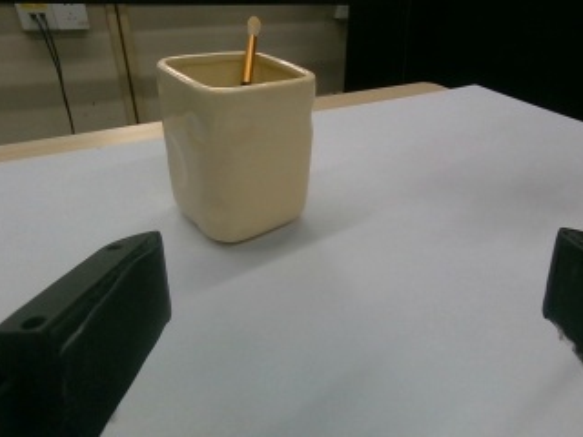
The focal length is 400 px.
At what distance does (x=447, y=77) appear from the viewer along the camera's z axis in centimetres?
134.8

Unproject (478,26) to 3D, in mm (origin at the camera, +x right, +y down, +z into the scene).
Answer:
(580, -597, 1182)

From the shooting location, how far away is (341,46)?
6.077 feet

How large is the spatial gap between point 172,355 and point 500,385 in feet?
0.557

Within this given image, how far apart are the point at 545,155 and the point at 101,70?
1.351 metres

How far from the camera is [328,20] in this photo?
1.736m

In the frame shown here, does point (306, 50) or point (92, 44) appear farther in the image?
point (306, 50)

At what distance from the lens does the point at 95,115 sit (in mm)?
1396

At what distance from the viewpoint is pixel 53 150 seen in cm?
43.8

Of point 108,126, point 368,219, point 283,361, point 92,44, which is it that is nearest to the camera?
point 283,361

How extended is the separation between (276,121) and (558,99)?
109.8 centimetres

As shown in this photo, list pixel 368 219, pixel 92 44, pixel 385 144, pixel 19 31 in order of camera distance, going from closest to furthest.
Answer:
pixel 368 219 → pixel 385 144 → pixel 19 31 → pixel 92 44

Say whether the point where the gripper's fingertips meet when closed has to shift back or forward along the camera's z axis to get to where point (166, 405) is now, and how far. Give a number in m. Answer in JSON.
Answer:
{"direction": "forward", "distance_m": 0.073}

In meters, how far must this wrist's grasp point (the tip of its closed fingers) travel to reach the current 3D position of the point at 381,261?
0.169

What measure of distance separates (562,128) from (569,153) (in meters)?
0.093

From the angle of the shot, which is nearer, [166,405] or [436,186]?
[166,405]

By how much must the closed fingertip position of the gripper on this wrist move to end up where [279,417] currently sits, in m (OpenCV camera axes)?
(-0.022, 0.084, 0.069)

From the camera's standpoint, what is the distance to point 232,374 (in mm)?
199

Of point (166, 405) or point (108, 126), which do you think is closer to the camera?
point (166, 405)

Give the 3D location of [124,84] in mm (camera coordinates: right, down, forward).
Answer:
(-572, -462, 1398)

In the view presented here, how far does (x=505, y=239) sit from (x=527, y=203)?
0.247 feet

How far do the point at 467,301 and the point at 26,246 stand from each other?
0.960ft

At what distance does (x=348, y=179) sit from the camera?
1.217 ft

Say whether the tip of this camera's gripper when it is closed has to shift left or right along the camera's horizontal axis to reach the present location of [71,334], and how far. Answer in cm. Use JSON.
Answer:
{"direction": "left", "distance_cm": 5.0}

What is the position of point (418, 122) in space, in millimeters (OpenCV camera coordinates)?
(164, -124, 501)

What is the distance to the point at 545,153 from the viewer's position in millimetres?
440

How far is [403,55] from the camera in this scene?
1.485 meters
